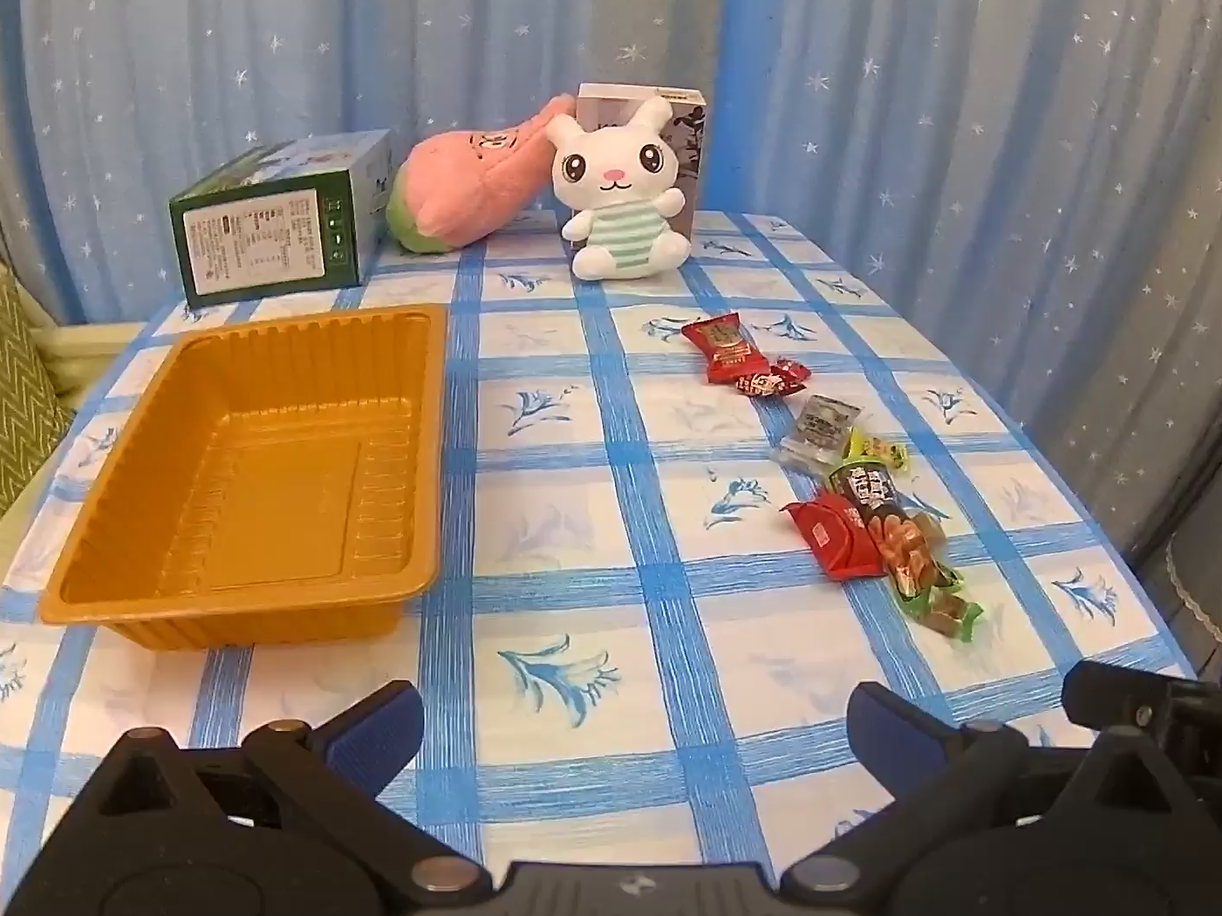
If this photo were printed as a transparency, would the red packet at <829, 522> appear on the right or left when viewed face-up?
right
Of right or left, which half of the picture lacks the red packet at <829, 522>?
left
